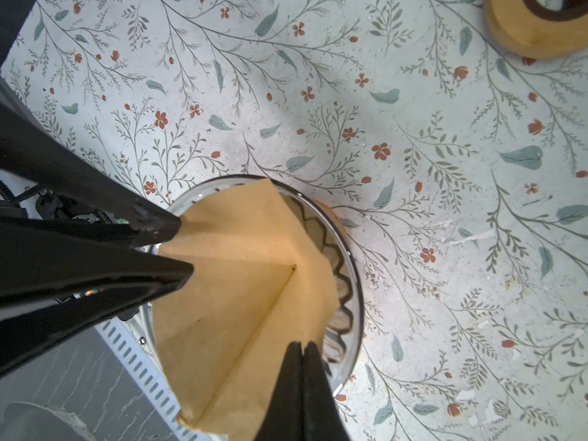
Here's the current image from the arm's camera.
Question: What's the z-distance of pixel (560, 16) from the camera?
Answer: About 17.5 centimetres

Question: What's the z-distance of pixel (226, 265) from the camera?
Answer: About 14.5 centimetres

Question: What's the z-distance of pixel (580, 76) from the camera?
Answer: About 19.5 centimetres

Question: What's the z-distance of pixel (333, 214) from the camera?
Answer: About 24.7 centimetres

